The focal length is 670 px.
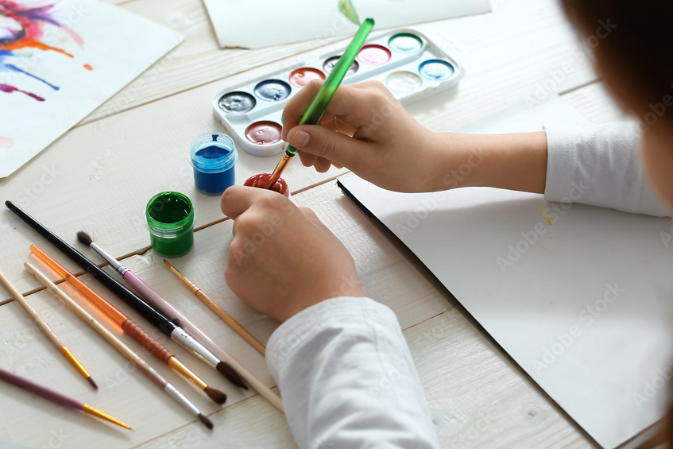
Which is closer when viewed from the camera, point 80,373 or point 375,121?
point 80,373

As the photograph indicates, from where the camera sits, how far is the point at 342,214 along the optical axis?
806mm

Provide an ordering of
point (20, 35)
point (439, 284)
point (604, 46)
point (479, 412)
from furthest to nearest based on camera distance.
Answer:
point (20, 35) → point (439, 284) → point (479, 412) → point (604, 46)

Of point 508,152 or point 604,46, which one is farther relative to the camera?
point 508,152

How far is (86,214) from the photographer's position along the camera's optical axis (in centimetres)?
79

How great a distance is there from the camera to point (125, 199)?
31.8 inches

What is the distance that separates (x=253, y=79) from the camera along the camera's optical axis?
0.96 m

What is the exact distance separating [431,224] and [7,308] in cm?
47

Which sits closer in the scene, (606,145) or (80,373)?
(80,373)

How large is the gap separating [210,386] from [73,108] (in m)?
0.49

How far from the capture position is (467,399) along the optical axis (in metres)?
0.62

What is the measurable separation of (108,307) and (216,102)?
36 cm

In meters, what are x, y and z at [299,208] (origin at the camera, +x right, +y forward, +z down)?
(-0.04, 0.75, -0.02)

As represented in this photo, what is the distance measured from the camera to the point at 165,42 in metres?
1.04

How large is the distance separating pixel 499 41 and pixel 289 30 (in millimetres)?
339

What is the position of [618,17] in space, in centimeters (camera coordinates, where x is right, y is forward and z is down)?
(20, 48, -15)

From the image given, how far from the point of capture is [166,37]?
1047 mm

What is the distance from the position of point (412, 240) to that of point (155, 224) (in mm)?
285

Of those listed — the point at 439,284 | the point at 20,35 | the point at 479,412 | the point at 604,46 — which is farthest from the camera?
the point at 20,35

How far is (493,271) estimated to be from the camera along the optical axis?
731mm

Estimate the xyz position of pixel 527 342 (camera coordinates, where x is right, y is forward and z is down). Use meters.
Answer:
(0.19, 0.66, 0.12)

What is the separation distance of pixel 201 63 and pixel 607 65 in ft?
2.16

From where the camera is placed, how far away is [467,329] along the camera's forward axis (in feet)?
2.23
